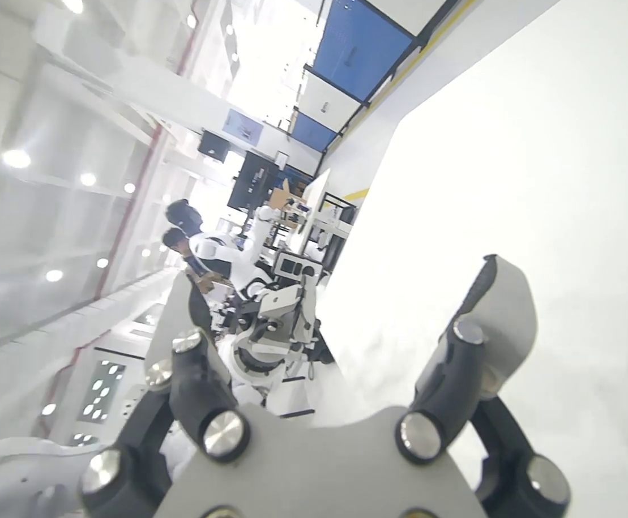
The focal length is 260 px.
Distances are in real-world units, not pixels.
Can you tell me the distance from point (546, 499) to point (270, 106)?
5.693 m

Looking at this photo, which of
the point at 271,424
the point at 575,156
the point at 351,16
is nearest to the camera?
the point at 271,424

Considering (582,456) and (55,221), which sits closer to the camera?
(582,456)

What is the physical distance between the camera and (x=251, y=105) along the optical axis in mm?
4762

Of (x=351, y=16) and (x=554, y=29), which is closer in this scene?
(x=554, y=29)

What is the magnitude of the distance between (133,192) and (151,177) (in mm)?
409

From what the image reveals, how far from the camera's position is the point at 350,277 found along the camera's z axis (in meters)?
0.578

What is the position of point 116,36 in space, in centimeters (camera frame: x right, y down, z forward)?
(-225.5, -259.9, 320.9)

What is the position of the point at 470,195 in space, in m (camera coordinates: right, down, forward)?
(0.201, -0.081, 0.296)

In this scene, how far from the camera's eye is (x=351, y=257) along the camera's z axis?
61.0 centimetres

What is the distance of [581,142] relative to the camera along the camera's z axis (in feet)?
0.622

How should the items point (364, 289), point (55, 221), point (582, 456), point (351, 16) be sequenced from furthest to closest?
1. point (55, 221)
2. point (351, 16)
3. point (364, 289)
4. point (582, 456)

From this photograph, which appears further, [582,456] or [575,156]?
[575,156]

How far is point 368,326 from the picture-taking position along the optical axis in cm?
43.4

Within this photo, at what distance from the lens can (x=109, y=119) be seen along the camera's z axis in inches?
148.87

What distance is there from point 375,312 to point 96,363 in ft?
18.090

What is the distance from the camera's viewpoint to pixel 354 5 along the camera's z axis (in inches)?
93.88

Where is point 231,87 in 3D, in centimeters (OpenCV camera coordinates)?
(-142.1, -307.1, 468.4)

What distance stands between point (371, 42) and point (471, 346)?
354.6 cm

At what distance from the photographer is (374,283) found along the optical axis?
46.7 cm

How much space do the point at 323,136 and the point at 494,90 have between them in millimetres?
4719

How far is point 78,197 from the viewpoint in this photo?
3898 millimetres

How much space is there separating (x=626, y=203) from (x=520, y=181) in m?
0.096
